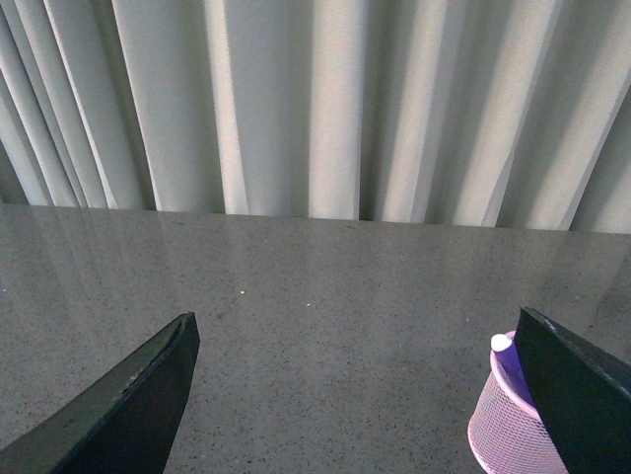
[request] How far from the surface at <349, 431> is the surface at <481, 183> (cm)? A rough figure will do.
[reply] ~46 centimetres
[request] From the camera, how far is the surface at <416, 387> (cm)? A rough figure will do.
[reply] Around 39 centimetres.
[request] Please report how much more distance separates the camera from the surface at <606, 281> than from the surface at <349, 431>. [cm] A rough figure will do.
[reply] By about 20 centimetres.
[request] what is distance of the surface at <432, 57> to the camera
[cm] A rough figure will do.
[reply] 53 centimetres.
